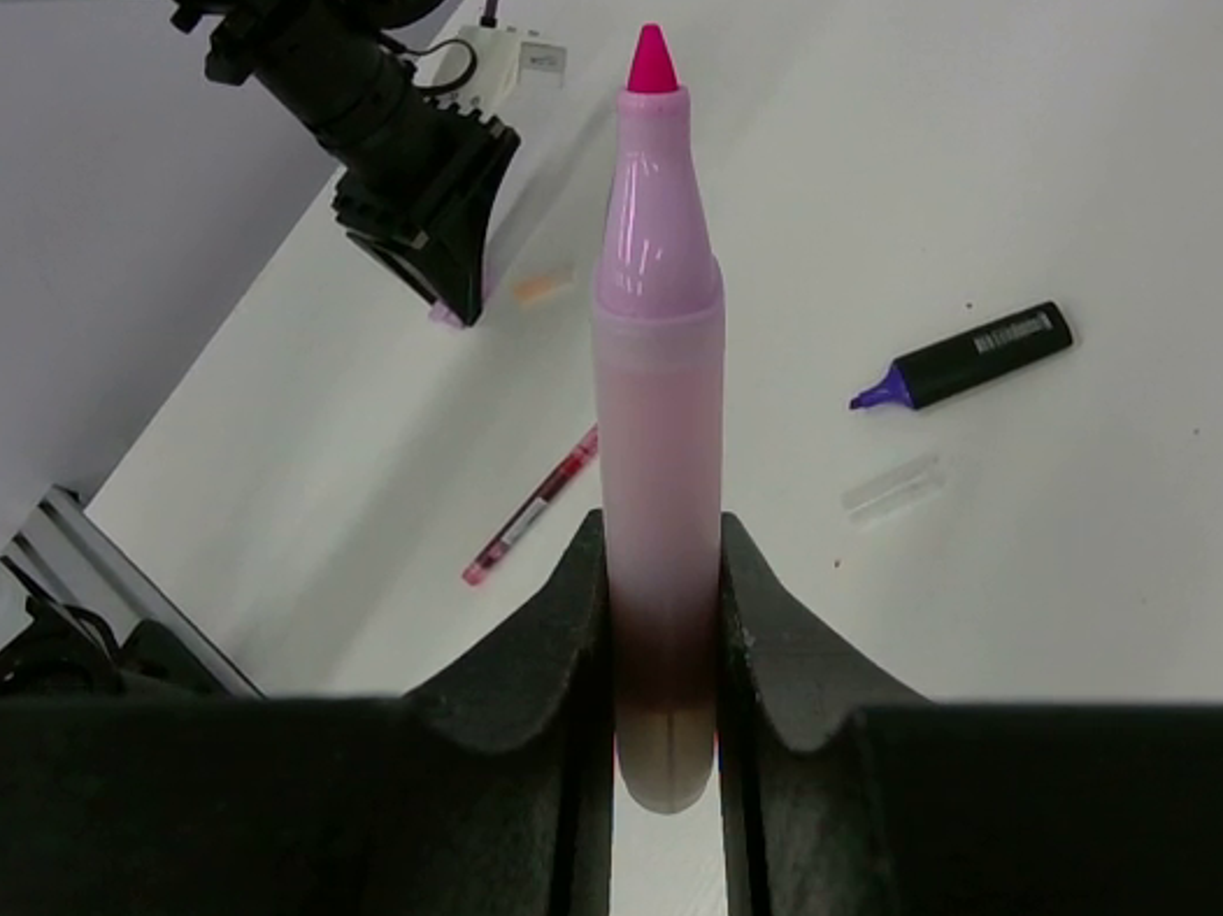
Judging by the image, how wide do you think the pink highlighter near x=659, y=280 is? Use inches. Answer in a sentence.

The real width of the pink highlighter near x=659, y=280 is roughly 0.5 in.

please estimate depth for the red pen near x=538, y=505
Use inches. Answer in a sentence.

The camera sees the red pen near x=538, y=505 at a depth of 18.8 in.

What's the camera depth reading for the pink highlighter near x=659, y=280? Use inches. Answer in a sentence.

The z-distance from the camera to the pink highlighter near x=659, y=280 is 3.4 in.

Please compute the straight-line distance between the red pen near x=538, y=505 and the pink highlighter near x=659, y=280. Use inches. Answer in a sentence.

Taking depth into account, the red pen near x=538, y=505 and the pink highlighter near x=659, y=280 are 15.8 in apart.

